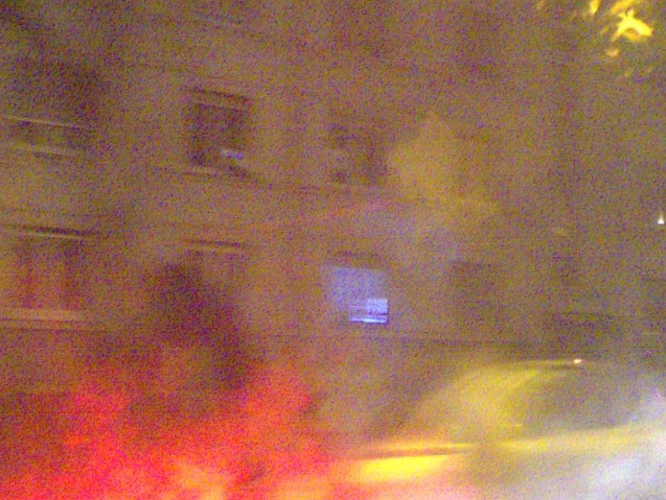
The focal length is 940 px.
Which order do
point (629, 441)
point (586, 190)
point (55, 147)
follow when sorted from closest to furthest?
point (629, 441), point (55, 147), point (586, 190)

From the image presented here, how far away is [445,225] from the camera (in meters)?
23.1

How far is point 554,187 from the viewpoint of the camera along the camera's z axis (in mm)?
26053

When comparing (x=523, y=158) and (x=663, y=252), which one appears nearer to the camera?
(x=523, y=158)

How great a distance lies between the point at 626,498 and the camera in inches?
256

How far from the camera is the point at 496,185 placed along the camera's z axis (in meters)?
24.3

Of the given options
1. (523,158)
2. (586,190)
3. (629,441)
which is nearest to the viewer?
(629,441)

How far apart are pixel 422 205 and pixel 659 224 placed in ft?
27.8

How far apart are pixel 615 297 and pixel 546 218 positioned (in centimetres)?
304

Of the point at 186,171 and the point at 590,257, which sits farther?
the point at 590,257

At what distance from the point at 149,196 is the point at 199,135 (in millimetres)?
1959

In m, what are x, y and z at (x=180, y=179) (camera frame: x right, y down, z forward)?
(-3.11, -1.35, 19.35)

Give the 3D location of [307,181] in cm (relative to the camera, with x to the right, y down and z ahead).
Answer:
(-58, -142, 2105)

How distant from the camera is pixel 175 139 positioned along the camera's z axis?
19.3 meters

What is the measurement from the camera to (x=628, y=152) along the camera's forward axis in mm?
26970

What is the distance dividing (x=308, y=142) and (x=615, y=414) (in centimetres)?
1500

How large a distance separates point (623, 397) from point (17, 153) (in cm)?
1367

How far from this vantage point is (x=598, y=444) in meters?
6.46

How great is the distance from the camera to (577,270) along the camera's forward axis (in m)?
26.0

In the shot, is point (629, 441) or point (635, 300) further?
point (635, 300)

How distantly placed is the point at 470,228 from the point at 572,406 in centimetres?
1708

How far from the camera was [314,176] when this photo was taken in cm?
2113

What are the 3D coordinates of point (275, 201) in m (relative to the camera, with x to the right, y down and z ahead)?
(-1.25, -0.99, 20.57)
